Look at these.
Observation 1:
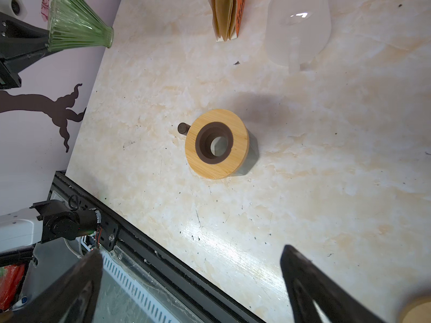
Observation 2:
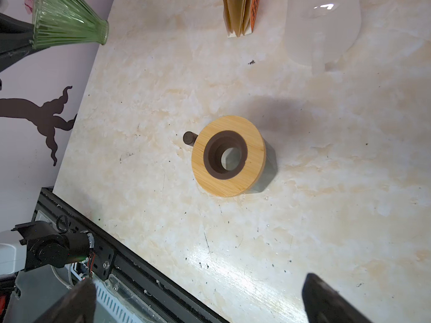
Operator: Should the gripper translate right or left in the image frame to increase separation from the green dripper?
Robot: right
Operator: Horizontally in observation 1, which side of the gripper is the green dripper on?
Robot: left
